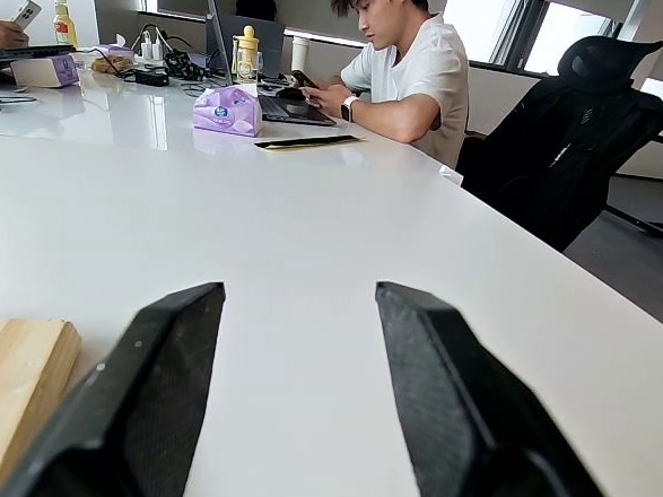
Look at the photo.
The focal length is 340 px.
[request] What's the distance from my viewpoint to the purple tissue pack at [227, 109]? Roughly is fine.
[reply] 619 mm
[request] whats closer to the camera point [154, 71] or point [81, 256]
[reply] point [81, 256]
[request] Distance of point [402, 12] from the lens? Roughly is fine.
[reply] 916 mm
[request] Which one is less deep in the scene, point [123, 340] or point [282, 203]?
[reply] point [123, 340]
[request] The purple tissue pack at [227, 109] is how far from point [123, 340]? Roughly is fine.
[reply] 633 mm
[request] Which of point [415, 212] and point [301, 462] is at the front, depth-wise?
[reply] point [301, 462]
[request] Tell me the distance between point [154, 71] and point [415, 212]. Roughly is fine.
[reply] 1069 mm
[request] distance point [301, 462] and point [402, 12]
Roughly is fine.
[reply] 1048 mm
